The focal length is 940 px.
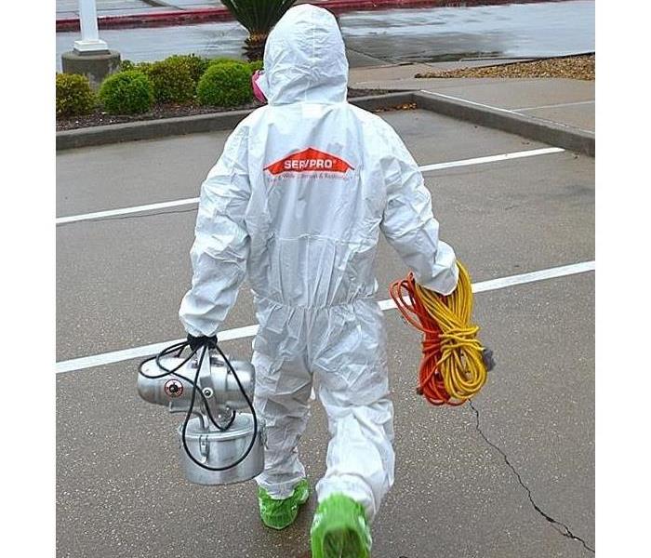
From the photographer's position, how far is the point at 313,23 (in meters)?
2.79

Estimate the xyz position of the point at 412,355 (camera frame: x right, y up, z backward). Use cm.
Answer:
(43, -38, -466)

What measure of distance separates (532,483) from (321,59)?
1.81 m

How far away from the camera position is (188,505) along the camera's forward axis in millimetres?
3518

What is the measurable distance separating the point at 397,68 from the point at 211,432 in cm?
1081

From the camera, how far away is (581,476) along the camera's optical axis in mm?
3586

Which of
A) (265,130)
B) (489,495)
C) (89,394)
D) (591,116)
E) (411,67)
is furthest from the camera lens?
(411,67)

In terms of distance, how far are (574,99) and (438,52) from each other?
531cm

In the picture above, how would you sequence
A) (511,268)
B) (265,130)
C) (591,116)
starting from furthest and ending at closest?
(591,116) > (511,268) > (265,130)

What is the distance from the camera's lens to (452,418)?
4039mm

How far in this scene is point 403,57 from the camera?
14.3m

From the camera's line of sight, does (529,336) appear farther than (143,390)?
Yes

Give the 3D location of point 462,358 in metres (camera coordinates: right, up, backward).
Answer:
(0.45, -0.26, -3.06)

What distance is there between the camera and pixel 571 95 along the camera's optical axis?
32.7 feet

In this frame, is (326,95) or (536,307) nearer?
(326,95)

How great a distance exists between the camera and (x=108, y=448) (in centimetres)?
391

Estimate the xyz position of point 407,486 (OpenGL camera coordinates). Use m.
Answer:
(0.31, -0.80, -3.58)

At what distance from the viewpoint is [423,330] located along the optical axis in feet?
10.2

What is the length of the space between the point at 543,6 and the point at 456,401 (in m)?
19.7

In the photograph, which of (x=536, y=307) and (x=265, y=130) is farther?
(x=536, y=307)

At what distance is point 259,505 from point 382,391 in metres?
0.76

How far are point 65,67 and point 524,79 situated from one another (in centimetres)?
566

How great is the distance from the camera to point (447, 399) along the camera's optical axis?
3.13 meters
